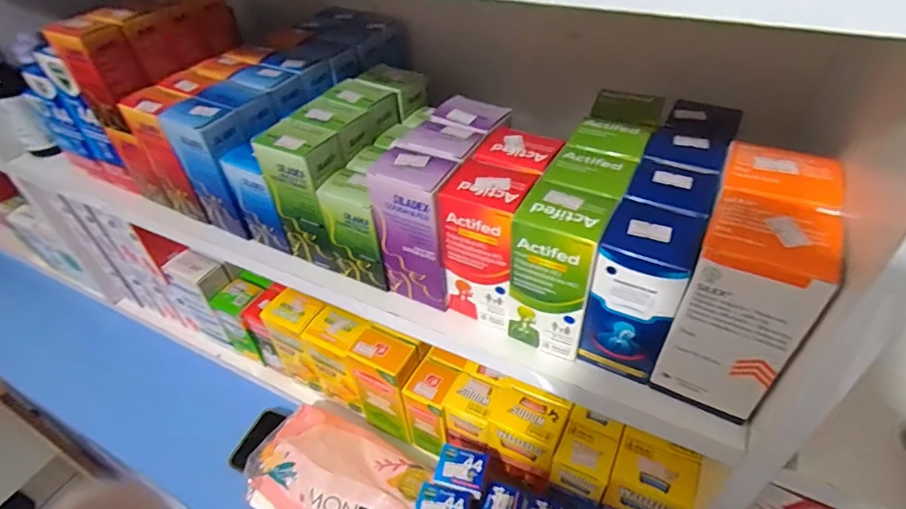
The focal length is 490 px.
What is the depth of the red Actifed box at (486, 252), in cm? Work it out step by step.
Opposite edges: (490, 165), (458, 313)
Physical size ≈ 10.5 cm
Size in the image = sqrt((490 - 458)^2 + (313 - 165)^2) = 151 px
Distance from the camera = focal length * physical size / size in the image = 490 * 10.5 / 151 = 34.1 cm
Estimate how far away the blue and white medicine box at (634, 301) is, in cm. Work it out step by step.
Opposite edges: (663, 208), (607, 368)
Physical size ≈ 10.4 cm
Size in the image = sqrt((663 - 607)^2 + (368 - 208)^2) = 170 px
Distance from the camera = focal length * physical size / size in the image = 490 * 10.4 / 170 = 30.0 cm
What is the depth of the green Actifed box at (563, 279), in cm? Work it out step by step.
Opposite edges: (571, 188), (528, 345)
Physical size ≈ 10.5 cm
Size in the image = sqrt((571 - 528)^2 + (345 - 188)^2) = 163 px
Distance from the camera = focal length * physical size / size in the image = 490 * 10.5 / 163 = 31.6 cm
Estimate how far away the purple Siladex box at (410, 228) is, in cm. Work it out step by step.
Opposite edges: (413, 151), (403, 296)
Physical size ≈ 10.4 cm
Size in the image = sqrt((413 - 403)^2 + (296 - 151)^2) = 145 px
Distance from the camera = focal length * physical size / size in the image = 490 * 10.4 / 145 = 35.1 cm
